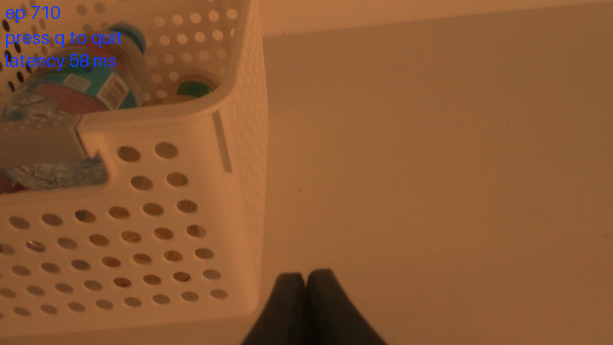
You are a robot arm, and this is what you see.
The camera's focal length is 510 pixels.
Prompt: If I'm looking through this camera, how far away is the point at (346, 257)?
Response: 31.7 cm

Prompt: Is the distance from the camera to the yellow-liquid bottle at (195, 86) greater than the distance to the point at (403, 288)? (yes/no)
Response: yes

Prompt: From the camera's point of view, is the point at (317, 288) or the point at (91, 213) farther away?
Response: the point at (91, 213)

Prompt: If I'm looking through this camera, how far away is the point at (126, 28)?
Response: 42.9 cm

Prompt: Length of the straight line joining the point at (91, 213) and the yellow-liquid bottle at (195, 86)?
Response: 22.0 cm

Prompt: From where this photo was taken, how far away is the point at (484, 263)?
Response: 30.2 cm

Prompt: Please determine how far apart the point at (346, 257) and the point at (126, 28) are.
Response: 27.3 cm

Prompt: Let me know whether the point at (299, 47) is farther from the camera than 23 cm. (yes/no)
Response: yes

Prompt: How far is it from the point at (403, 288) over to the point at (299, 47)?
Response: 33.0 cm

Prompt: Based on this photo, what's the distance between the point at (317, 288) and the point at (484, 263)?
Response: 22.3 cm

